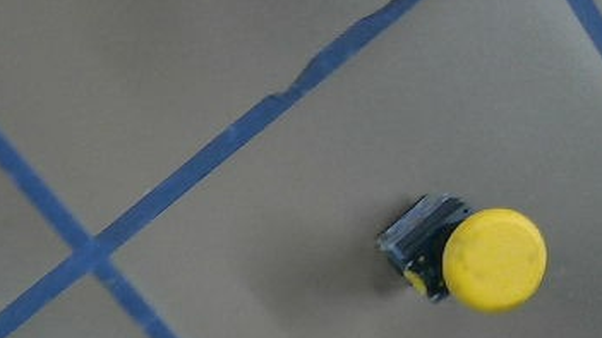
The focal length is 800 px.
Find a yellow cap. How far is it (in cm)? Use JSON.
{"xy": [493, 258], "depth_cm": 28.2}
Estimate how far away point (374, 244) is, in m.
0.360
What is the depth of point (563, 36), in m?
0.354
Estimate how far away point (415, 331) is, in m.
0.371
